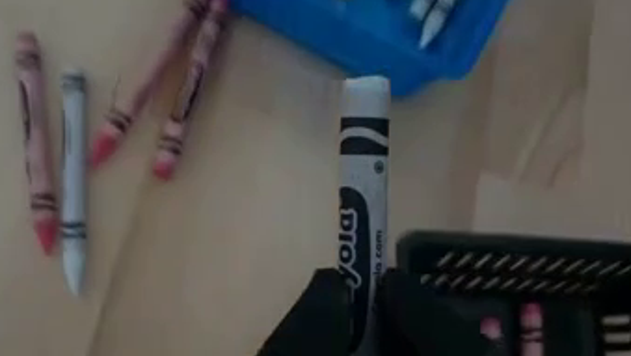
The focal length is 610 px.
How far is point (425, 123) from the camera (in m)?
0.27
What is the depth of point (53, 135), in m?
0.24
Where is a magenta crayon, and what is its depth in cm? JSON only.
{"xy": [531, 312], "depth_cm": 24.0}
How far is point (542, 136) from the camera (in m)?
0.27
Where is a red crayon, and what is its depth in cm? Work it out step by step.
Location: (30, 77)
Opposite edges: (25, 32), (48, 252)
Size in pixels = √((48 − 25)² + (252 − 32)²) = 221 px
True size ≈ 9.2 cm
Depth = focal length × true size / size in pixels = 610 × 9.2 / 221 = 25.4 cm
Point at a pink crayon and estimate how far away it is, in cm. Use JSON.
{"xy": [129, 105], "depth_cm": 24.6}
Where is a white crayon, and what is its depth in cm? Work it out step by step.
Location: (71, 79)
Opposite edges: (73, 69), (73, 293)
Size in pixels = 293 − 69 = 224 px
True size ≈ 9.0 cm
Depth = focal length × true size / size in pixels = 610 × 9.0 / 224 = 24.5 cm
